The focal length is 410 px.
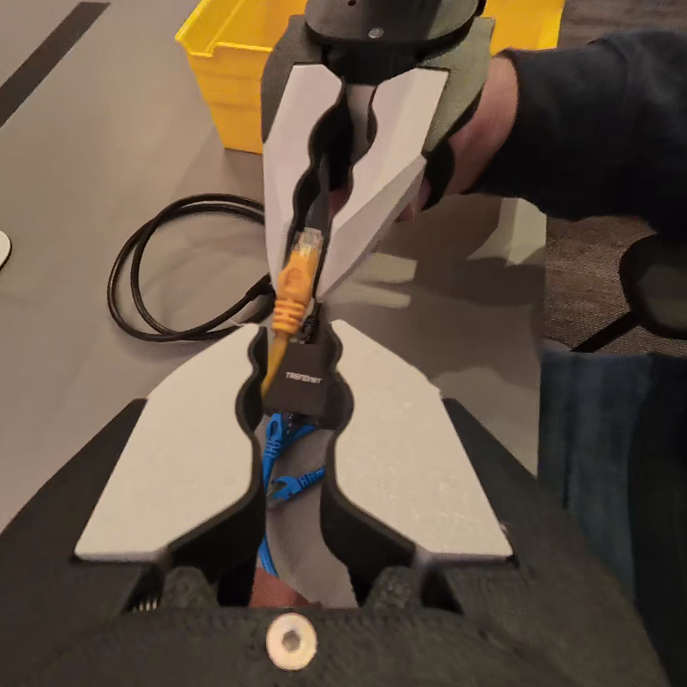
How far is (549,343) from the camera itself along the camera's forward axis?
3.656 feet

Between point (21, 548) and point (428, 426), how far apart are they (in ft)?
0.249

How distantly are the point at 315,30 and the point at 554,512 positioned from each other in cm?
20.0

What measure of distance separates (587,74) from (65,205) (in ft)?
1.367

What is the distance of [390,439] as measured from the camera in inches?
3.29

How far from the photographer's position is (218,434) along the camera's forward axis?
0.080 metres

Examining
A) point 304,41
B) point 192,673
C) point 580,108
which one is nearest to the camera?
point 192,673

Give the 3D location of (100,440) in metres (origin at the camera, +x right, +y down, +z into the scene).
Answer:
(-0.050, 0.020, 0.076)

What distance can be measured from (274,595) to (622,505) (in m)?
0.223

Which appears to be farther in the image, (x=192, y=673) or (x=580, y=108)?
(x=580, y=108)

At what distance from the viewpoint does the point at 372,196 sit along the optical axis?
15.2 centimetres

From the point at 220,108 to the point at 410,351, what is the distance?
0.277 meters

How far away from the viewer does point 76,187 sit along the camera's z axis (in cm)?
37.9

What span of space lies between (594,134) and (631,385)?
0.178 m

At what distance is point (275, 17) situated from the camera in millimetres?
460

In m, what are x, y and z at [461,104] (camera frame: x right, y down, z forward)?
(0.042, -0.089, 0.164)

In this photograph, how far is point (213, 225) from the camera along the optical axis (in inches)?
14.23

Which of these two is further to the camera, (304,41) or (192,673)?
(304,41)

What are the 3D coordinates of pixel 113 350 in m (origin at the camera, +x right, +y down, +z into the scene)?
(-0.182, 0.006, 0.298)

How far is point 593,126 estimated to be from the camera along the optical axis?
0.245m

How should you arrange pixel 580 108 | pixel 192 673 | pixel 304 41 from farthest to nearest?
pixel 580 108, pixel 304 41, pixel 192 673

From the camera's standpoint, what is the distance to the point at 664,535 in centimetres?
25.4
